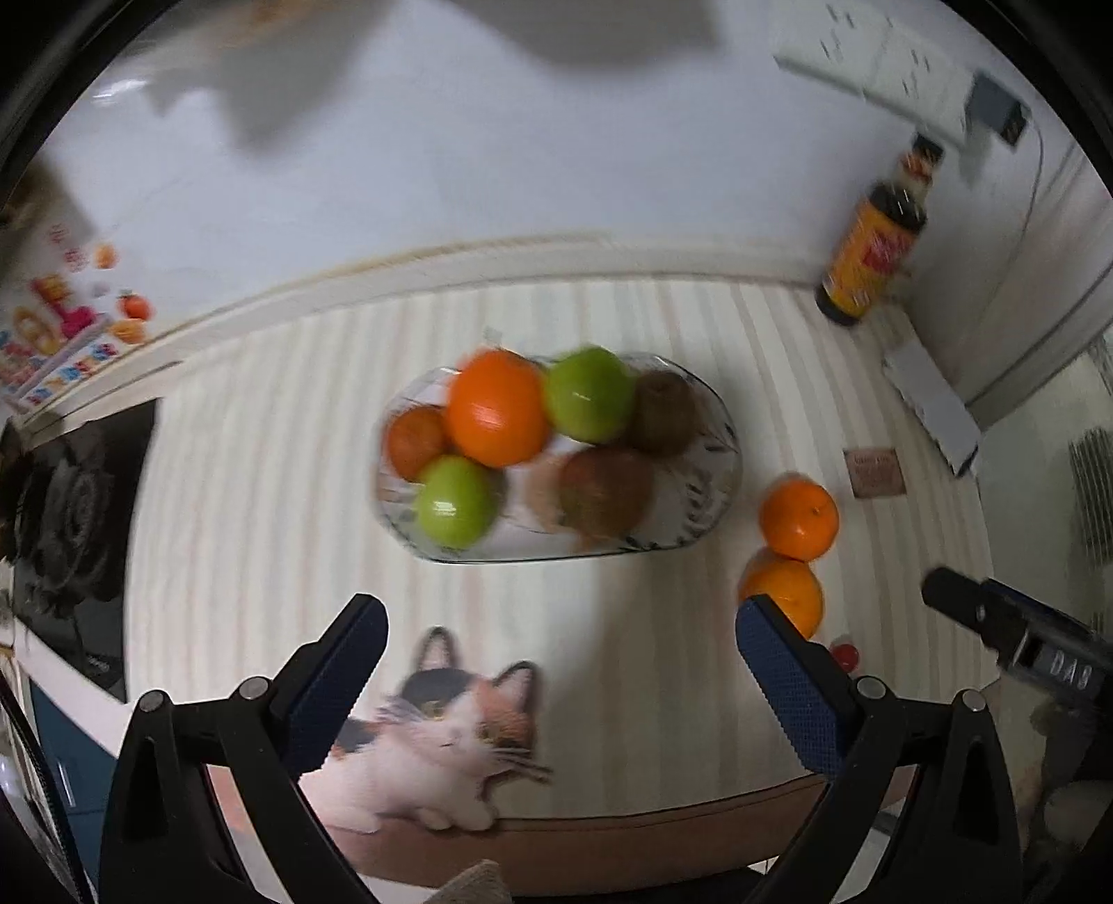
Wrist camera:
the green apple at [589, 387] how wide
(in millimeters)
55 mm.

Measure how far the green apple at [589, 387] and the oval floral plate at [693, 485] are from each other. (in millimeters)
118 mm.

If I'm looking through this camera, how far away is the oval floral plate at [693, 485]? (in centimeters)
31.0 cm.

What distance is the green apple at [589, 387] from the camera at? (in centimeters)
25.1 cm.

